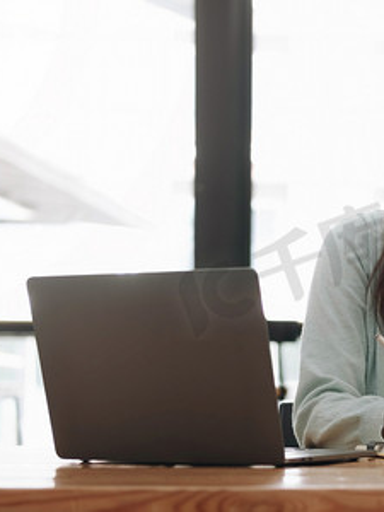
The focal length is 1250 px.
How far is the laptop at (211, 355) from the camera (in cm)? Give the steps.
Edges: (27, 281), (370, 454)
Actual size ≈ 41.4 cm
Size in pixels = √((370 - 27)² + (454 - 281)²) = 384 px
Distance from the camera = focal length × actual size / size in pixels = 1250 × 41.4 / 384 = 134.8 cm
